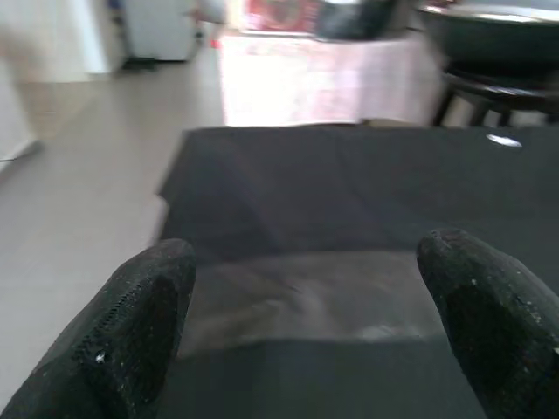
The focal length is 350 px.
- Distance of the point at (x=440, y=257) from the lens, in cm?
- Around 8.8 cm.
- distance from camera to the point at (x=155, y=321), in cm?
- Around 7.4 cm.
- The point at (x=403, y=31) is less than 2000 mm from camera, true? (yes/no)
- Yes.
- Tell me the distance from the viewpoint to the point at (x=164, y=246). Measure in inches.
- Around 3.6 in.
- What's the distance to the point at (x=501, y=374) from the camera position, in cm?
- Around 6.9 cm.
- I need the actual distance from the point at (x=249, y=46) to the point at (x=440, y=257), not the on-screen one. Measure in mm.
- Around 807 mm.
